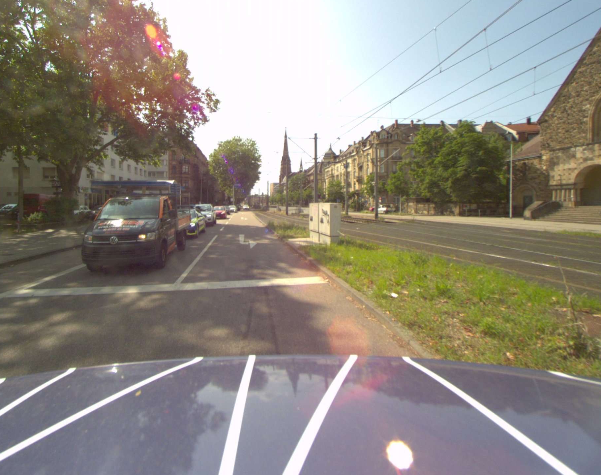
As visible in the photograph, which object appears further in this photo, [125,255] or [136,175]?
[136,175]

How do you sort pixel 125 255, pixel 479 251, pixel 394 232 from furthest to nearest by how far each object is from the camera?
pixel 394 232 → pixel 479 251 → pixel 125 255

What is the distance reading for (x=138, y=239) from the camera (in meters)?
6.39

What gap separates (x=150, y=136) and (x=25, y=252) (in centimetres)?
1658

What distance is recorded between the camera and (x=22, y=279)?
21.6 ft

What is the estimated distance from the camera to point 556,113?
118ft

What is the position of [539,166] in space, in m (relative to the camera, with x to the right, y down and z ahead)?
(26.41, -8.31, 38.34)

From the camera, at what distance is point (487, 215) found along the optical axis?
3971cm

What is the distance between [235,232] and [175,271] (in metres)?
10.2

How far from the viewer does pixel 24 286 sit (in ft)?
19.6

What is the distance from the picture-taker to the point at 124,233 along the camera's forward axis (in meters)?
6.49

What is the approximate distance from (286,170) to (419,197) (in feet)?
73.1

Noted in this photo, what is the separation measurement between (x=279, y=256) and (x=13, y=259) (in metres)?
8.48

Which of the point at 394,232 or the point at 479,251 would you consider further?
the point at 394,232

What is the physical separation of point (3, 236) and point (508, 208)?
4990 centimetres

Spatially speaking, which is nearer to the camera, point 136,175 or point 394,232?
point 394,232

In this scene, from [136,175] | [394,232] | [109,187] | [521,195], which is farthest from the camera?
[136,175]

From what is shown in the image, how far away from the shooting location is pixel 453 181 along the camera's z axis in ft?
133

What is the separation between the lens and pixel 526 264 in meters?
8.89

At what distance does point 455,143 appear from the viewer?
41.7 metres

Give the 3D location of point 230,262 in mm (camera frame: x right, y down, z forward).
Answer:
(-2127, 722, 8708)

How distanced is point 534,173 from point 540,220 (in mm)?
10381

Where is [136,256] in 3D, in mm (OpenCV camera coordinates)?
(-3776, 453, 6404)
